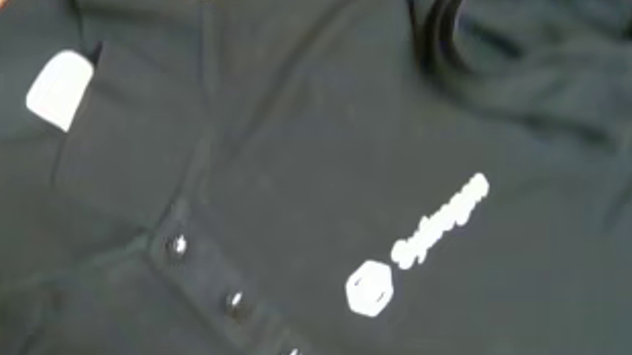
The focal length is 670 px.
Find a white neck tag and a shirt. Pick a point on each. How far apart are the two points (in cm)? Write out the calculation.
White neck tag: at (54, 98), depth ≈ 30.2 cm
Shirt: at (349, 247), depth ≈ 31.5 cm
Gap in the image plane ≈ 15.3 cm
Depth gap = 31.5 - 30.2 = 1.3 cm
Straight-line distance = √(gap in the image plane² + depth gap²) = √(15.3² + 1.3²) = 15.4 cm
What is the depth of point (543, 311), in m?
0.33
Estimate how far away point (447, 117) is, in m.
0.33
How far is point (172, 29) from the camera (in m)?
0.32
